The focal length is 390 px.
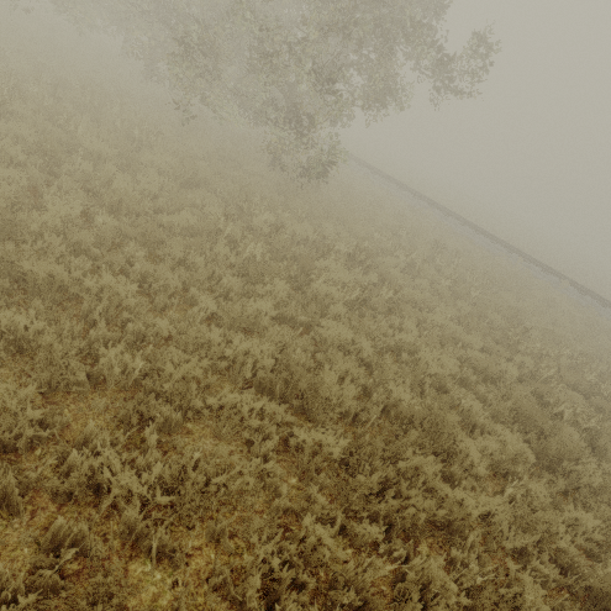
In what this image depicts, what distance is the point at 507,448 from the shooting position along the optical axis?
5.88 metres

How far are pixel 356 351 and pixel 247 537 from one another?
3766 mm

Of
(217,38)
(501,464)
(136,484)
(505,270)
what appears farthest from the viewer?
(505,270)

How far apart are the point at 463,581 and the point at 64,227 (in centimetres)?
721

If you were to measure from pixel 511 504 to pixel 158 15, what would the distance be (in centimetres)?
1826

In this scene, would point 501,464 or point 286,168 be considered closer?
point 501,464

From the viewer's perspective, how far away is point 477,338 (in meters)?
9.37

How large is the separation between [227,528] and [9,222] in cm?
510

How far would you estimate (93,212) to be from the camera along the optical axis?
24.0 ft

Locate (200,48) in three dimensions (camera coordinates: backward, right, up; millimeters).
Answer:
(-12372, -3194, 7886)

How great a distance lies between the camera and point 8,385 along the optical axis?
3.31 metres

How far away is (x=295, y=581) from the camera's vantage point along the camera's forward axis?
11.5ft

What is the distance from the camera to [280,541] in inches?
151

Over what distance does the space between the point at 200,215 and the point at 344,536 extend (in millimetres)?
6901

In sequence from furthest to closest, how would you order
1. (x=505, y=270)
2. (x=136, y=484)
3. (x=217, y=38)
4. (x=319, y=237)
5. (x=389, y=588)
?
1. (x=505, y=270)
2. (x=217, y=38)
3. (x=319, y=237)
4. (x=389, y=588)
5. (x=136, y=484)

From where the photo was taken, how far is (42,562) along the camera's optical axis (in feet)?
9.21

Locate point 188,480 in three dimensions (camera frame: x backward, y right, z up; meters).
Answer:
(-3.48, -1.02, -1.53)

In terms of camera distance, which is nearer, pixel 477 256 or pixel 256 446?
pixel 256 446

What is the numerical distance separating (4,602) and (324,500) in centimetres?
262

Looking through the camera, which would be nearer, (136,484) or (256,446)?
(136,484)

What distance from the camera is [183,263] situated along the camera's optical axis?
23.8 ft

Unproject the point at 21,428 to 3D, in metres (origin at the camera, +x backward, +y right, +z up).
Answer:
(-3.48, -2.42, -1.06)

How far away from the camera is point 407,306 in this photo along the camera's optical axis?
28.6 ft
